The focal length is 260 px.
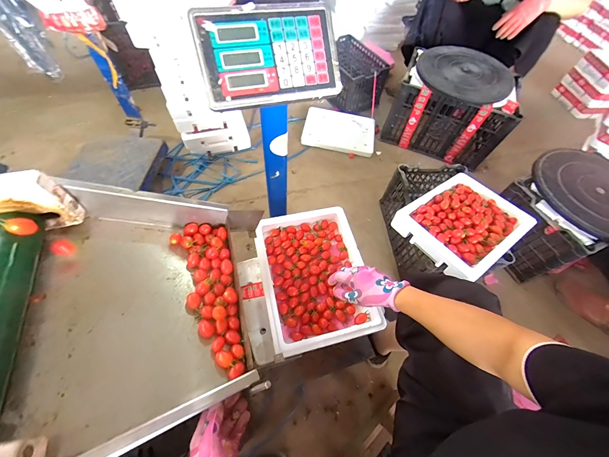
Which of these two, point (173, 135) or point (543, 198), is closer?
point (543, 198)

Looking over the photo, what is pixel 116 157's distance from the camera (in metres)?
1.006

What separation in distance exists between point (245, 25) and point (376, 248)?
840mm

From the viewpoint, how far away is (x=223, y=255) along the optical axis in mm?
526

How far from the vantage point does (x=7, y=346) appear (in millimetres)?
331

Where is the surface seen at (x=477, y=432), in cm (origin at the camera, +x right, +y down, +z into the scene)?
(19.8, 23.3, 29.3)

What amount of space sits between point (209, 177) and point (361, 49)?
100.8 centimetres

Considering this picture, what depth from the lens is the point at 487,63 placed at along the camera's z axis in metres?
1.034

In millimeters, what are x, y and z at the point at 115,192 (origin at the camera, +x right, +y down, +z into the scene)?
(-338, -65, 458)

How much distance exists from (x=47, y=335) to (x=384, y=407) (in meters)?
0.792

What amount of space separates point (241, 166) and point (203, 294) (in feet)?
2.527

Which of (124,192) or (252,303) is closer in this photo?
(124,192)

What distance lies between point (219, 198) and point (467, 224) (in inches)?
34.69

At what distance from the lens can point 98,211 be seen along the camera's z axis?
483 millimetres

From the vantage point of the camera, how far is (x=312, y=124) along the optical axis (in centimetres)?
122.8

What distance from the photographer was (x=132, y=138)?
1.075 metres

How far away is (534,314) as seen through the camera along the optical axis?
2.878 feet

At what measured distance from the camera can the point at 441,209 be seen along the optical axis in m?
0.771

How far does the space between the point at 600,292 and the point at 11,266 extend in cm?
154.0

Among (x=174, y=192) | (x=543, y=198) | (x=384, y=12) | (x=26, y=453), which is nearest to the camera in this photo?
(x=26, y=453)

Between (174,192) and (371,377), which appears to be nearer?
(371,377)

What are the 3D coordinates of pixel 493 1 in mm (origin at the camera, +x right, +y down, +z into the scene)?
(742, -891, 1006)

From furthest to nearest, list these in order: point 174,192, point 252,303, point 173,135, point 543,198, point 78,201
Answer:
point 173,135 → point 174,192 → point 543,198 → point 252,303 → point 78,201
